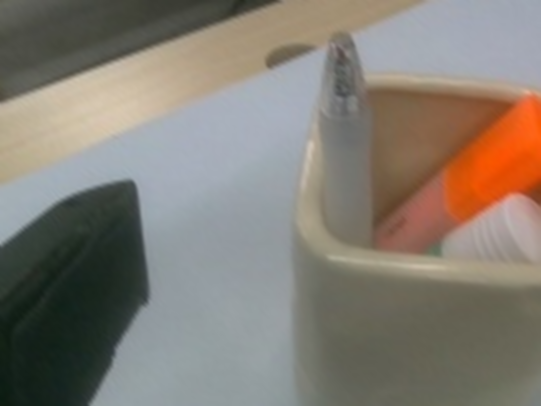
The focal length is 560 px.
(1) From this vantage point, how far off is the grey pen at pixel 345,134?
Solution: 0.113 m
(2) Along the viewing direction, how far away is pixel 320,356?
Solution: 0.165 m
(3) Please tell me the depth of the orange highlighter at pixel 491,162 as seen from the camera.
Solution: 0.159 m
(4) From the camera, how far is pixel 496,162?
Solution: 0.158 m
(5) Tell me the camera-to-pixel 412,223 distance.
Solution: 0.189 m
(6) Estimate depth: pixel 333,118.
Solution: 0.110 m
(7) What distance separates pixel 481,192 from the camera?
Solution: 0.161 m
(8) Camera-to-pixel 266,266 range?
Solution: 0.260 m
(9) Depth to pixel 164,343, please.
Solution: 0.236 m
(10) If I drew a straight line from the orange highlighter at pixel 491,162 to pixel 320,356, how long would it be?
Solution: 0.077 m
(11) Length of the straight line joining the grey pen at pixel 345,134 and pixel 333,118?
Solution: 0.005 m
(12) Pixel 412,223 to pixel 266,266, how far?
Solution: 0.090 m
